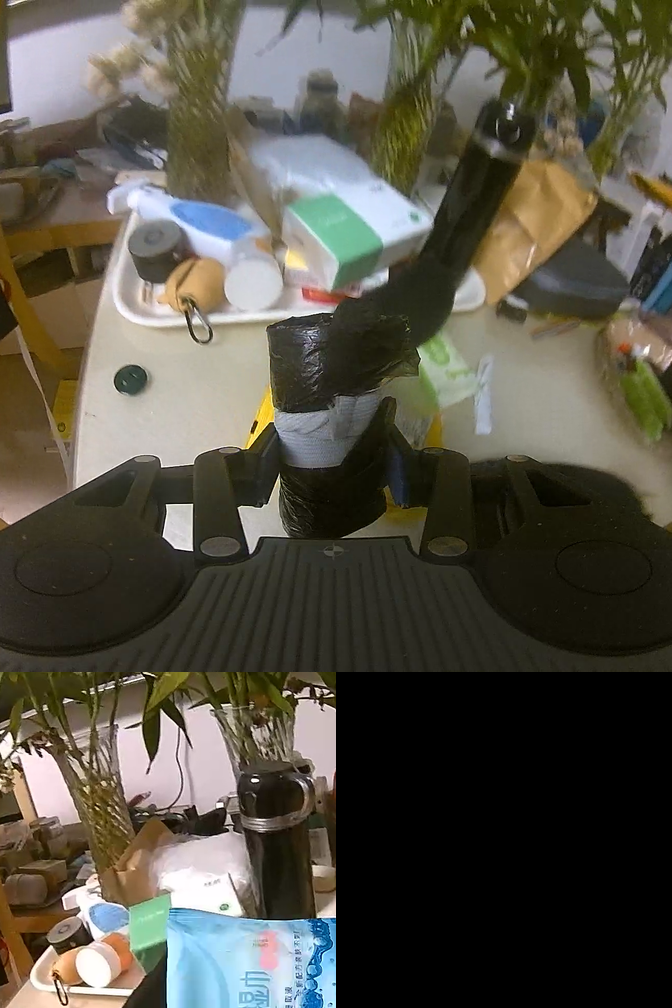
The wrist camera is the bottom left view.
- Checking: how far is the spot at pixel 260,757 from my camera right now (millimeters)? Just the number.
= 515
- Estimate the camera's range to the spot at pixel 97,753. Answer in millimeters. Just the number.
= 638
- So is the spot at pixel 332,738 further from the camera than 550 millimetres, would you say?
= yes
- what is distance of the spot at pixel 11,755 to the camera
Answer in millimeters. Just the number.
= 511
